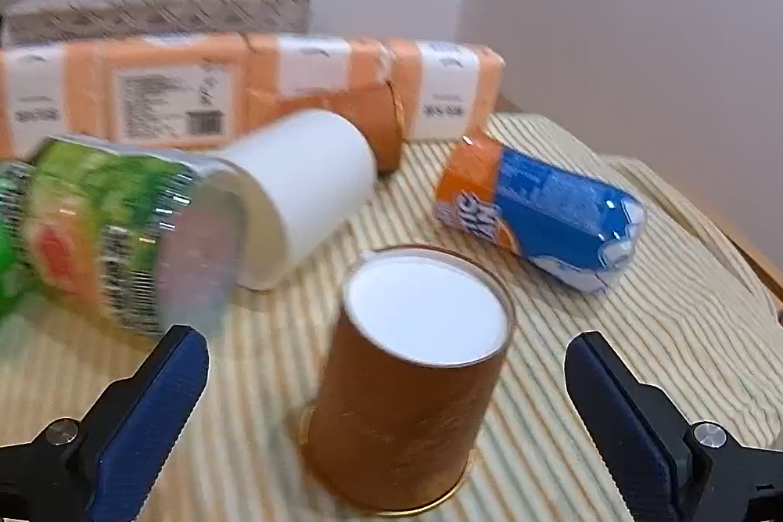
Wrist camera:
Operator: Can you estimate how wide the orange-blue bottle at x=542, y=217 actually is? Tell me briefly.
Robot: Looks like 59mm.
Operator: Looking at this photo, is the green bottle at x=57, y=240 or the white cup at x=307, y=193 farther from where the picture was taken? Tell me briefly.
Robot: The white cup, it's more distant.
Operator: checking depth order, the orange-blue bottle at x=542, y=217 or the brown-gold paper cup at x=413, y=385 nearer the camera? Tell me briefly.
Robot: Looks like the brown-gold paper cup.
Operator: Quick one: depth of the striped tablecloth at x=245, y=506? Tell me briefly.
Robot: The camera is 146mm from the striped tablecloth at x=245, y=506.
